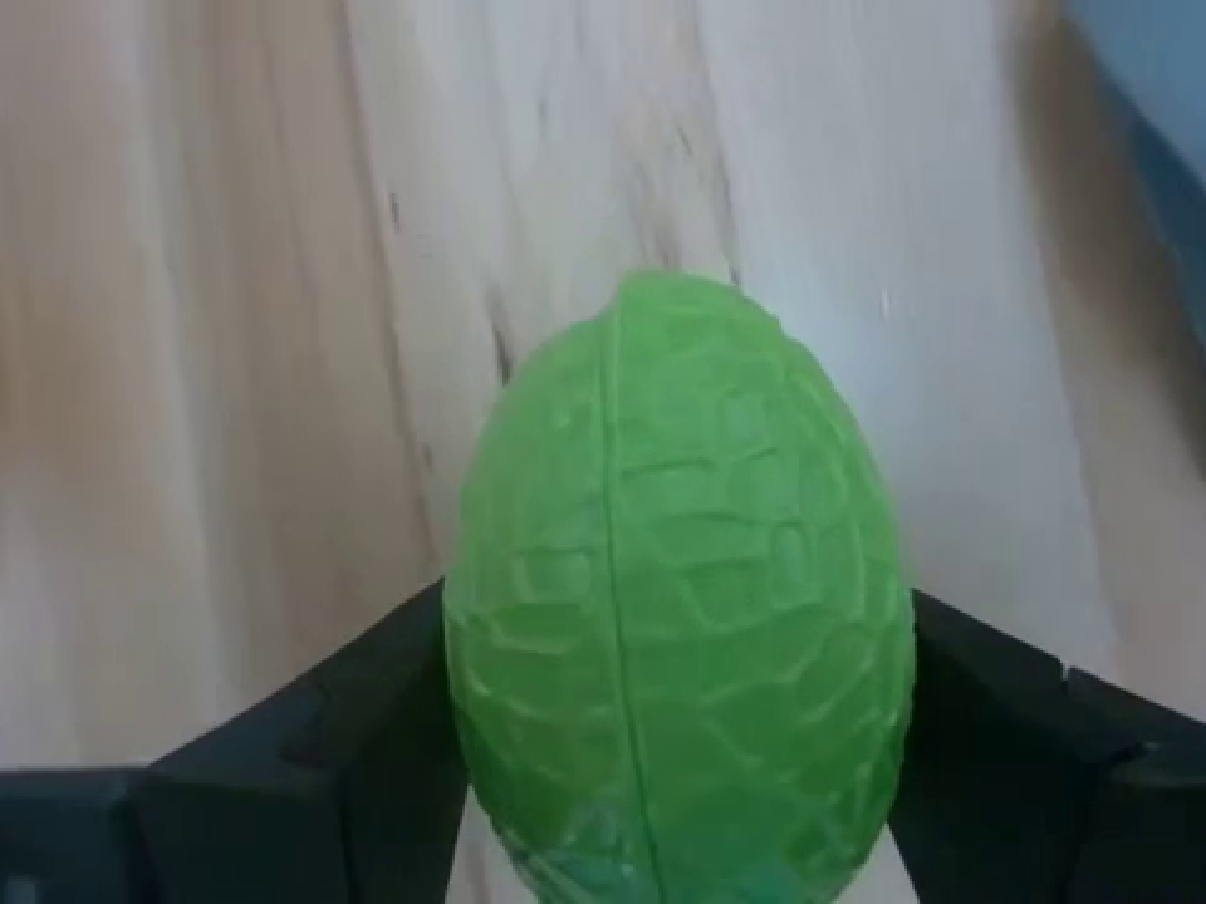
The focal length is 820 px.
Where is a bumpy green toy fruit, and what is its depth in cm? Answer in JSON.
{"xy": [682, 606], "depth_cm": 6.7}
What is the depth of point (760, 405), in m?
0.07
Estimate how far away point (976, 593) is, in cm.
11.8
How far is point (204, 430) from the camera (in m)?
0.12
